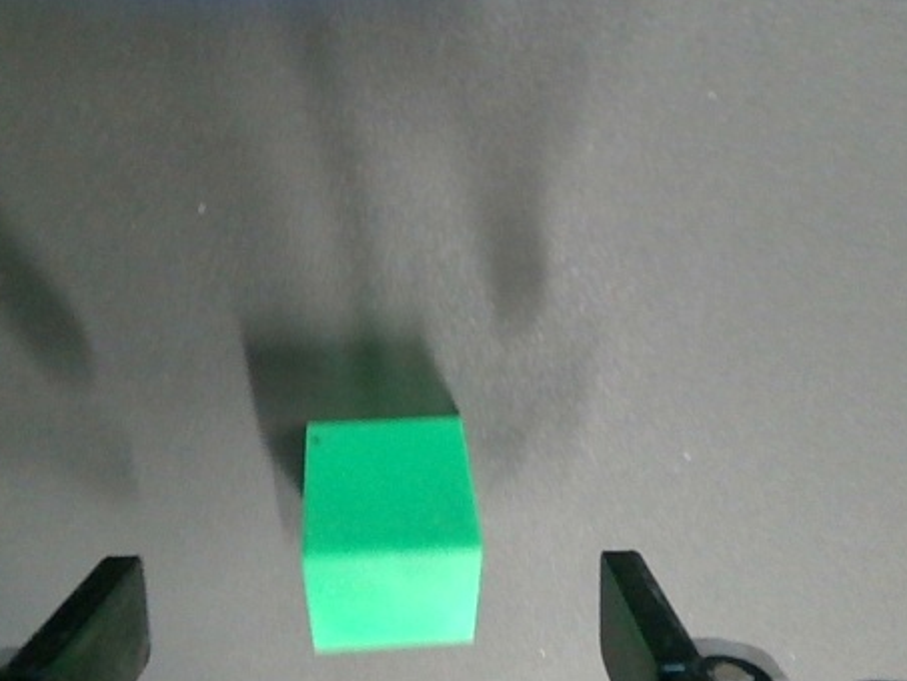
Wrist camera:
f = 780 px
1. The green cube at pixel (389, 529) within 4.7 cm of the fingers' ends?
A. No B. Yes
B.
